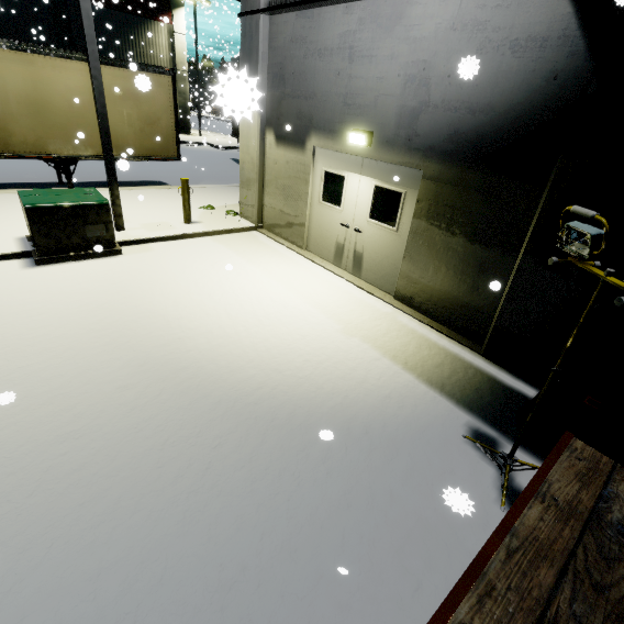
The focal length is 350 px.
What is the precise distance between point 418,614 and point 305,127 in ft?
27.3

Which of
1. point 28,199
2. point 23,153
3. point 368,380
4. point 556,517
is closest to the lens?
point 556,517

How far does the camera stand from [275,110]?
852 centimetres

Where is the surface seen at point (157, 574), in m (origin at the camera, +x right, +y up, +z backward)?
(-1.15, -1.96, -2.75)

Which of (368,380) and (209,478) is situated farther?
(368,380)

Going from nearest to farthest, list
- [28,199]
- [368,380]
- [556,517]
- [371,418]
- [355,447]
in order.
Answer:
[556,517]
[355,447]
[371,418]
[368,380]
[28,199]

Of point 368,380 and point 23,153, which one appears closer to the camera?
point 368,380

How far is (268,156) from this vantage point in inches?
363

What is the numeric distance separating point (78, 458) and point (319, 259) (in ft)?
20.5

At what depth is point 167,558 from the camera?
9.31 feet

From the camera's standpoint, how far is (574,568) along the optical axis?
1036 millimetres

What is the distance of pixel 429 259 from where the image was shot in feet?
20.5

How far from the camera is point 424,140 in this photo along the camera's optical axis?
5.73 metres

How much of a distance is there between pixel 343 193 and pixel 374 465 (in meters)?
5.67

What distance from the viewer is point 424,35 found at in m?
5.29

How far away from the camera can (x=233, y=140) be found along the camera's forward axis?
32218 millimetres

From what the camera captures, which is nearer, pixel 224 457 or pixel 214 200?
pixel 224 457

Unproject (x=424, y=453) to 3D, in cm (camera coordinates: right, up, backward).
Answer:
(126, -156, -392)

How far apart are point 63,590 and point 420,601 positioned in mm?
2598

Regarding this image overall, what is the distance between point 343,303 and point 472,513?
412cm

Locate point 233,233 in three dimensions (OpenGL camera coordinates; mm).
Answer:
(-2162, 2196, -9768)

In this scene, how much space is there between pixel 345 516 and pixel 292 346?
2607 mm

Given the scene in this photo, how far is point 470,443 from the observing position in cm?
409
